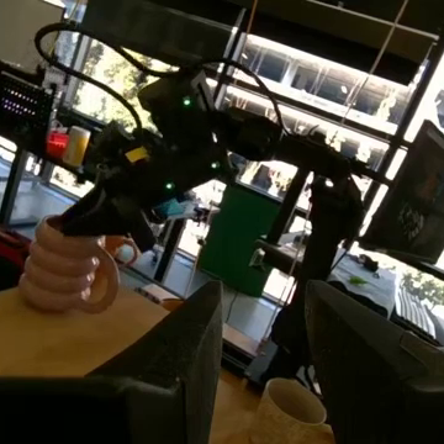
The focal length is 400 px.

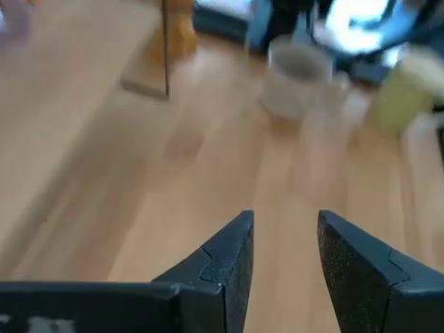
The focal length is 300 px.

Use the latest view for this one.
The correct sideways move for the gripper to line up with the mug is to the right.
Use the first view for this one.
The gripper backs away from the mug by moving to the right.
